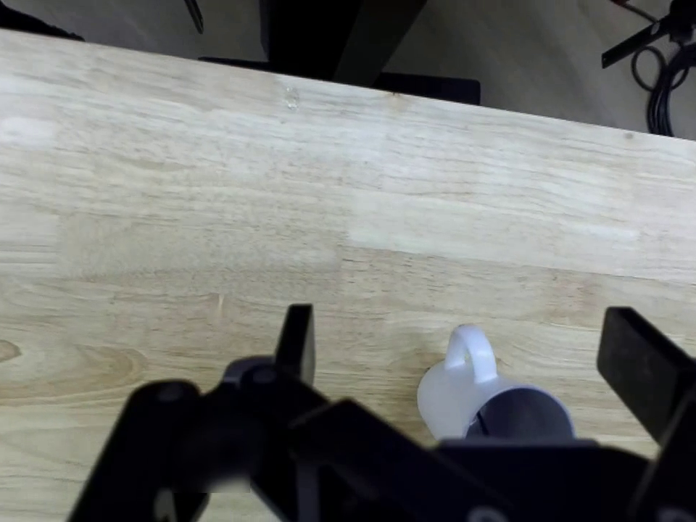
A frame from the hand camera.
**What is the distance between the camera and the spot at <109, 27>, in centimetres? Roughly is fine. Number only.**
110

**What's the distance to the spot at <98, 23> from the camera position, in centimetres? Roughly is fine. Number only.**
110

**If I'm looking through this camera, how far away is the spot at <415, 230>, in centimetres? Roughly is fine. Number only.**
47

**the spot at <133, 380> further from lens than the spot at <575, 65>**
Nope.

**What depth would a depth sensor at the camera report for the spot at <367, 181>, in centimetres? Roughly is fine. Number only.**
46

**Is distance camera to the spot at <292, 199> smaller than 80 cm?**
Yep.

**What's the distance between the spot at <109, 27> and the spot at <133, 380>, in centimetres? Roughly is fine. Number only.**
94

